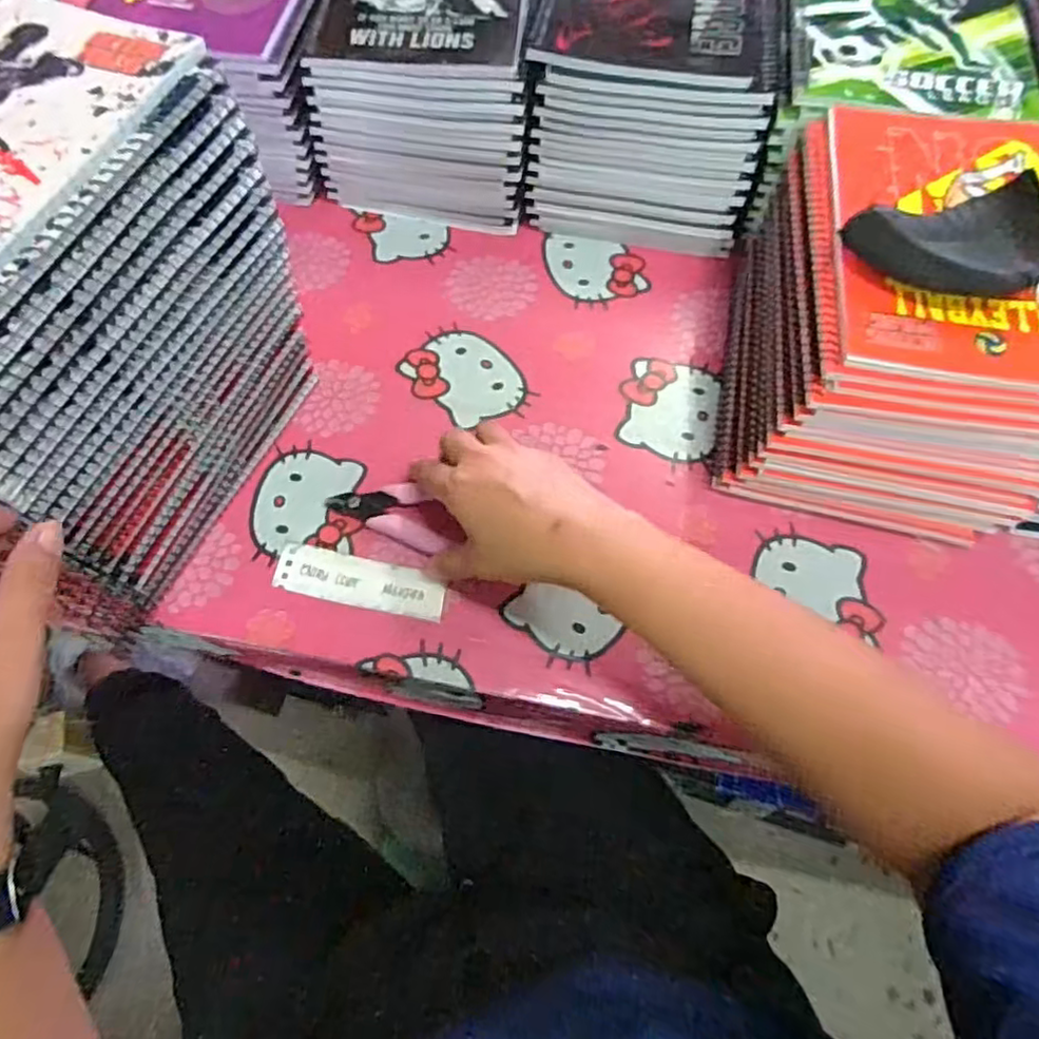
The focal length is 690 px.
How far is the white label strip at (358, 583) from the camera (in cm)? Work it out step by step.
Opposite edges: (275, 565), (445, 603)
Physical span ≈ 10.9 cm
Span in the image = √((445 − 275)² + (603 − 565)²) = 174 px
Distance = focal length × physical span ÷ span in the image = 690 × 10.9 ÷ 174 = 43.2 cm
